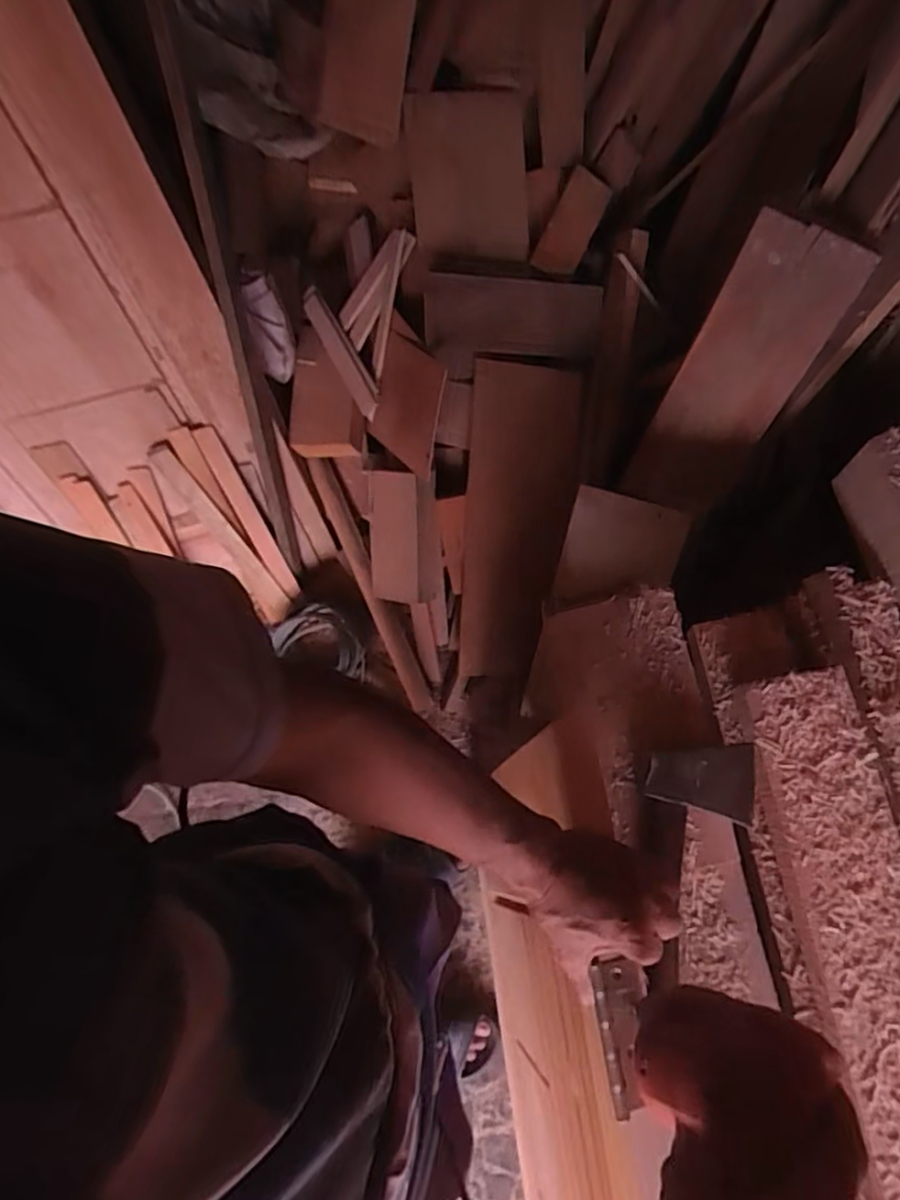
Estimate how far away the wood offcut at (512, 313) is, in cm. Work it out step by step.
Opposite edges: (423, 309), (599, 323)
Actual size ≈ 30.2 cm
Size in pixels = √((599 − 423)² + (323 − 309)²) = 177 px
Focal length ≈ 640 px
Distance = focal length × actual size ÷ size in pixels = 640 × 30.2 ÷ 177 = 109.2 cm
